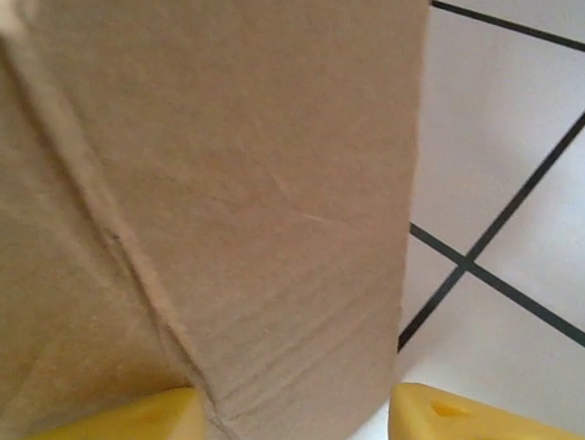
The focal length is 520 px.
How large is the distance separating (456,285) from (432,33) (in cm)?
12.5

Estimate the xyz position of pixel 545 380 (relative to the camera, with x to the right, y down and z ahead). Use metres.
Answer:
(0.078, 0.049, 0.158)

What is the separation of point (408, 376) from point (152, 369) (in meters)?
0.115

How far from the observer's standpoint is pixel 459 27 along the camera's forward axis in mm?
235

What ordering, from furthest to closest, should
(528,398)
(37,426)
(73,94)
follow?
(528,398) → (37,426) → (73,94)

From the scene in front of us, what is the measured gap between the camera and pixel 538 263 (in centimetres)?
17.4

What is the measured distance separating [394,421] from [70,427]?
0.170ft

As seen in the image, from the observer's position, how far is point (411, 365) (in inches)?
6.95

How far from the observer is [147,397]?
8.4 centimetres

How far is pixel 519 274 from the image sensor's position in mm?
175

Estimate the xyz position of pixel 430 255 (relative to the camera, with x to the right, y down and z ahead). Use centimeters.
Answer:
(5.1, 1.3, 19.2)

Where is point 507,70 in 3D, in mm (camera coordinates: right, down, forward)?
(89, -62, 214)

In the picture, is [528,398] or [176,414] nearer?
[176,414]

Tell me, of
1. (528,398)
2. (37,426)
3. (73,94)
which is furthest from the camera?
(528,398)

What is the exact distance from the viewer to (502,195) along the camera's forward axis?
190 millimetres

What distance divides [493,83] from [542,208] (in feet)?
0.202

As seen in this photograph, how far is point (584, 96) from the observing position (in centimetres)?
19.5

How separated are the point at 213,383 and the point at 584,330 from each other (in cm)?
12.4

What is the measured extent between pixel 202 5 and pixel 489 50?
200mm

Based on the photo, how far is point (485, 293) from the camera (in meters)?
0.177

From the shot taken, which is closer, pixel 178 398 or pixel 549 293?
pixel 178 398

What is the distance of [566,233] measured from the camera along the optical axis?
6.89 inches
